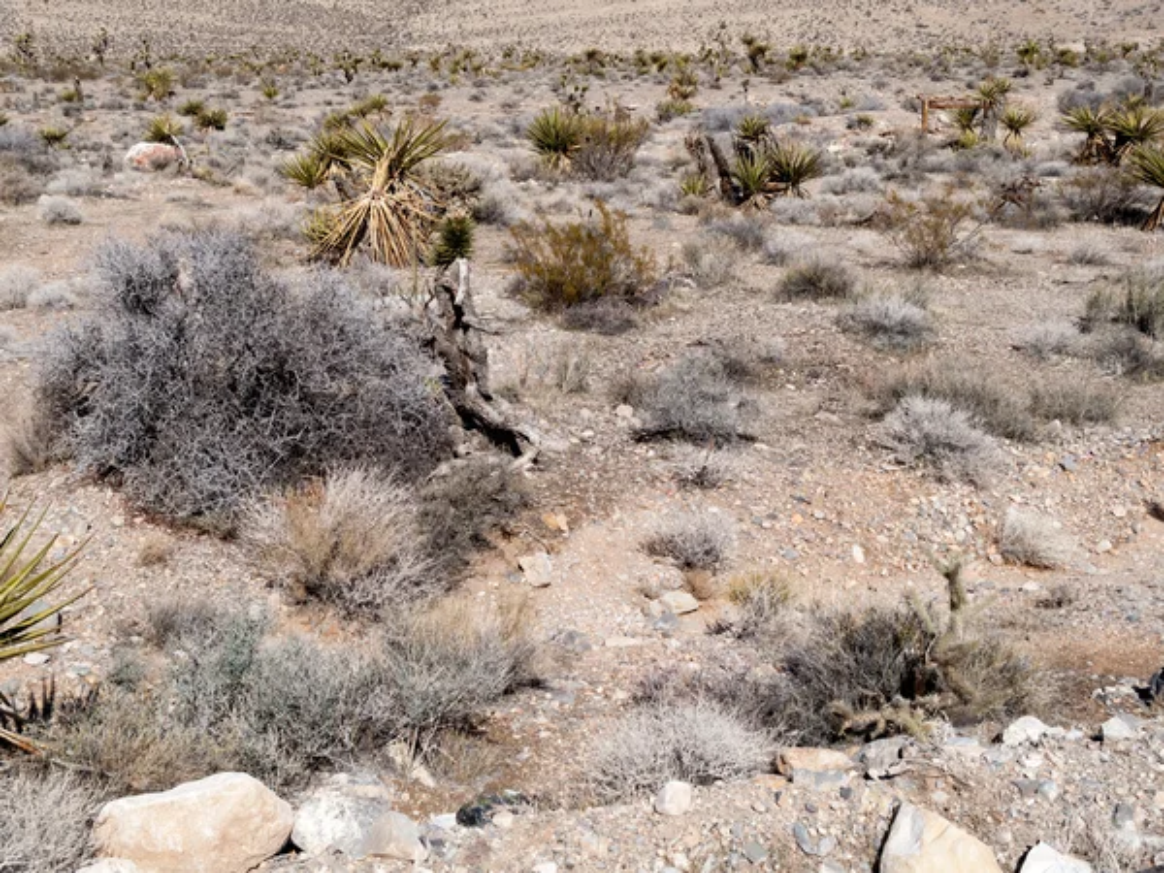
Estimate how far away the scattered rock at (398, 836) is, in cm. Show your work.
Endpoints: (363, 848), (425, 848)
Real span ≈ 22.6 cm
Span in the image = 425 - 363 = 62 px
Focal length ≈ 920 px
Distance = focal length · real span / span in the image = 920 · 22.6 / 62 = 335.4 cm
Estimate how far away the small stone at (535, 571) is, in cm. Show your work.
Endpoints: (538, 551), (538, 588)
Real span ≈ 23.5 cm
Span in the image = 588 - 551 = 37 px
Distance = focal length · real span / span in the image = 920 · 23.5 / 37 = 584.3 cm
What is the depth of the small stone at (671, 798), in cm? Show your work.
Endpoints: (654, 799), (693, 799)
Real span ≈ 14.8 cm
Span in the image = 693 - 654 = 39 px
Distance = focal length · real span / span in the image = 920 · 14.8 / 39 = 349.1 cm
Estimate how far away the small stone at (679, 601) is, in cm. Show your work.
Endpoints: (660, 602), (699, 602)
Real span ≈ 23.9 cm
Span in the image = 699 - 660 = 39 px
Distance = focal length · real span / span in the image = 920 · 23.9 / 39 = 563.8 cm
